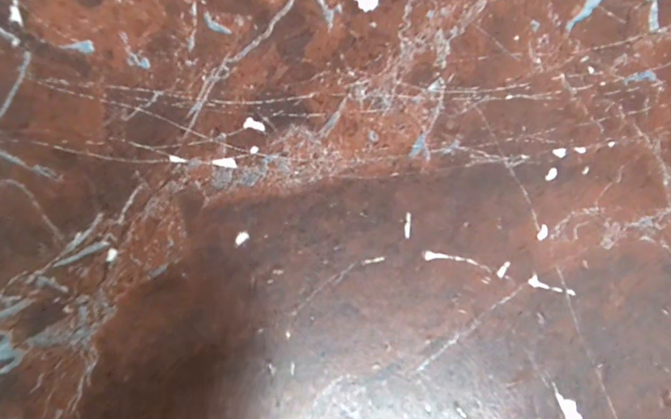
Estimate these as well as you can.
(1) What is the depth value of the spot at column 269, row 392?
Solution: around 133 mm
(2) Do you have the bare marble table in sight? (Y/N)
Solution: Y
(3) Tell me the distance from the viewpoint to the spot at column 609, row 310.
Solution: around 167 mm
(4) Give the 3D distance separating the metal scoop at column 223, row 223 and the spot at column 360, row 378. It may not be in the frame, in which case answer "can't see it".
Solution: can't see it
